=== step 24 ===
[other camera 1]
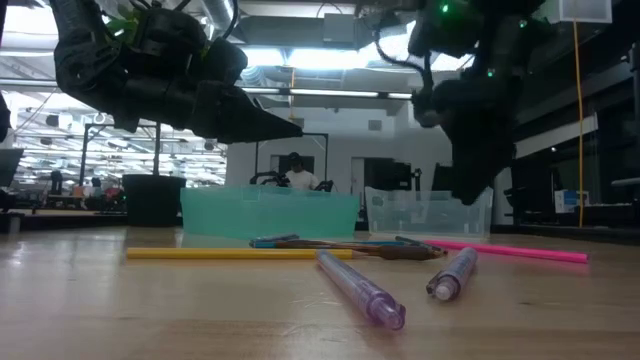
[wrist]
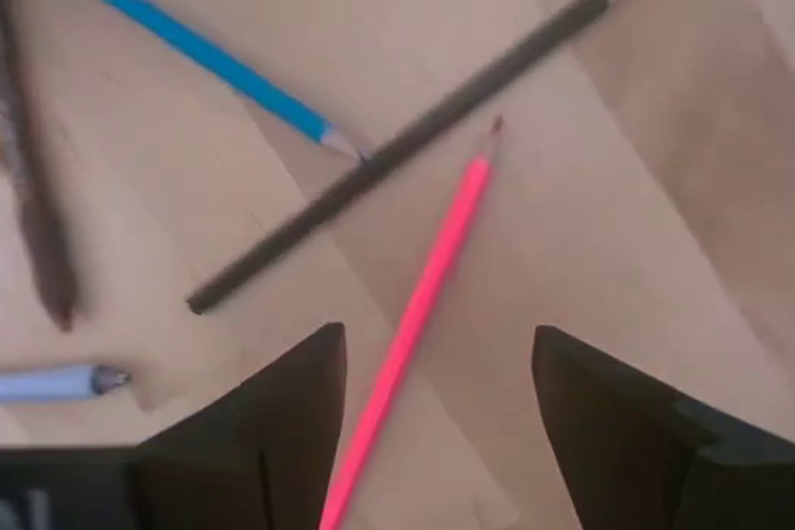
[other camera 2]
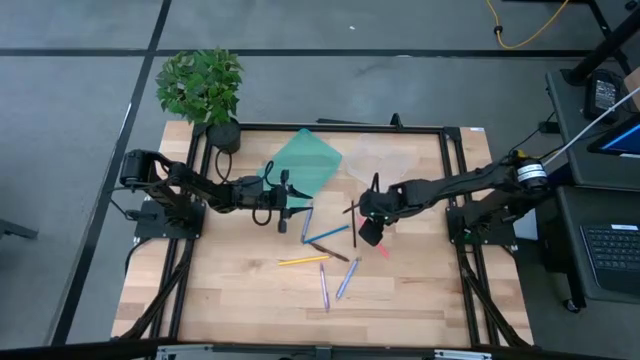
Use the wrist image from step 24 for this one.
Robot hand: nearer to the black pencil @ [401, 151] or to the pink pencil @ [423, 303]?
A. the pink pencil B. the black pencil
A
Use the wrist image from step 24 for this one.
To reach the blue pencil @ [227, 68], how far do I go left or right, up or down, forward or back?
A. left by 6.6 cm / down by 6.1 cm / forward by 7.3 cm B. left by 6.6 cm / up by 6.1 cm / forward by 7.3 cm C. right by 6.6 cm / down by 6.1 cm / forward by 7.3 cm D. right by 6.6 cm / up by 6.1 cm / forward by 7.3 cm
B
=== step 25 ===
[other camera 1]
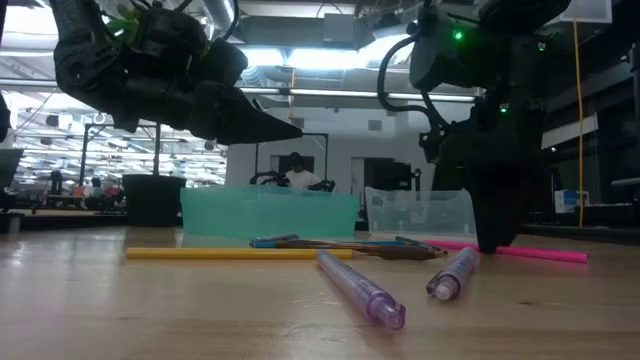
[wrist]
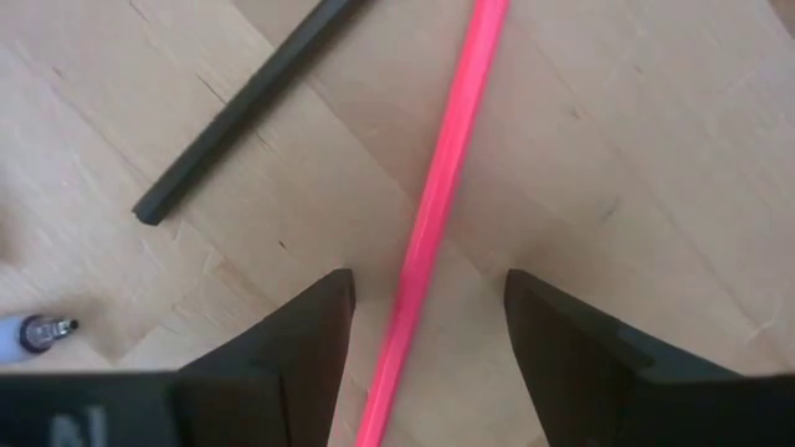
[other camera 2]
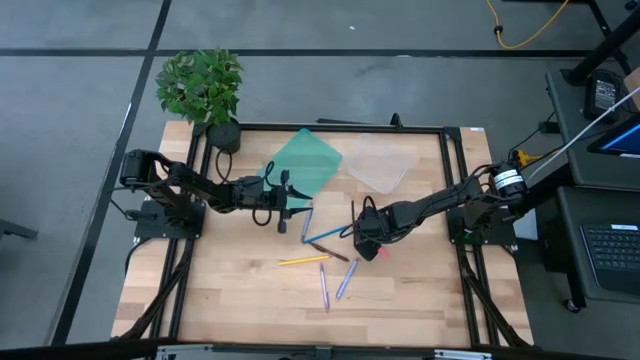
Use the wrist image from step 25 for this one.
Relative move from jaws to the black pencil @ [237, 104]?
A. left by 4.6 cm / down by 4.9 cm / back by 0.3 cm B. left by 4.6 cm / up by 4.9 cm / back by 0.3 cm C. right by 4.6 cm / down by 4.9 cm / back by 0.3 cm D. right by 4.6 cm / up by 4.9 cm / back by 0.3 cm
B
